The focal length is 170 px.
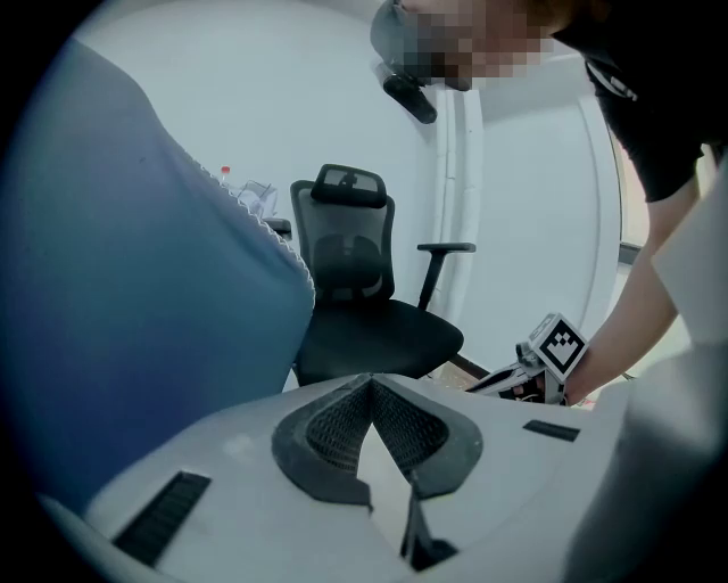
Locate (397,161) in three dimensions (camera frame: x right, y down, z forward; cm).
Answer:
(20.3, -80.9, 90.8)

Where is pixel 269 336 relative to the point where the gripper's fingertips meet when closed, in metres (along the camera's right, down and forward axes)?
(-0.084, -0.017, 0.013)

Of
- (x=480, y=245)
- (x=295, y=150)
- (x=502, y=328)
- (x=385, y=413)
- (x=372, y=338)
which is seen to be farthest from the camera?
(x=480, y=245)

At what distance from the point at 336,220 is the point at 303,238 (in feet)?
0.553

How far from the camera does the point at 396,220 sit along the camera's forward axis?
3.347ft

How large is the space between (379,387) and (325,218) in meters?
0.742

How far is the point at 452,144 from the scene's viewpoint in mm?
658

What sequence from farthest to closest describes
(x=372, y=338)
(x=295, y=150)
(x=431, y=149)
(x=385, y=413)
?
(x=431, y=149)
(x=295, y=150)
(x=372, y=338)
(x=385, y=413)

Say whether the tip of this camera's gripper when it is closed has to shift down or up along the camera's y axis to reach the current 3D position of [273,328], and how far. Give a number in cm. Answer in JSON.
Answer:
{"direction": "up", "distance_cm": 2.4}

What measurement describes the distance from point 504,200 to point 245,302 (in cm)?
106.7

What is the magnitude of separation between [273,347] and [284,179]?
2.686ft

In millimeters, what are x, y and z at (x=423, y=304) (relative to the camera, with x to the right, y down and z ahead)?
(247, 58, 697)

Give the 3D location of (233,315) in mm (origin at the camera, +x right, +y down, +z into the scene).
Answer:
(-90, 17, 100)

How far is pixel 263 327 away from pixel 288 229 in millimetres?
212

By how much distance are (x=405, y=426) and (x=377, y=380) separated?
31 mm

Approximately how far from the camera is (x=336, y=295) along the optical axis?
752mm

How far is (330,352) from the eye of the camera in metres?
0.375

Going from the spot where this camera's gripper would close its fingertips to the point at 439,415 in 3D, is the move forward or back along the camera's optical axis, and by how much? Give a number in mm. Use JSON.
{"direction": "back", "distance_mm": 52}

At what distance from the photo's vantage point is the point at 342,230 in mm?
734

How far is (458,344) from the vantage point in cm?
45.6

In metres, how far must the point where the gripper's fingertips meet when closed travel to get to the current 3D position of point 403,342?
0.378

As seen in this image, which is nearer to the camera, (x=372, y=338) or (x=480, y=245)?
(x=372, y=338)

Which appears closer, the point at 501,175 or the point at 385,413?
the point at 385,413

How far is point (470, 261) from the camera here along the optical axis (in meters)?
0.707

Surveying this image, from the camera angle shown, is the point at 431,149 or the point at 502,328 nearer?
the point at 502,328

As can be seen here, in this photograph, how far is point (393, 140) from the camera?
0.851m

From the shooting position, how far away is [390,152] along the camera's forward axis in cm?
86.9
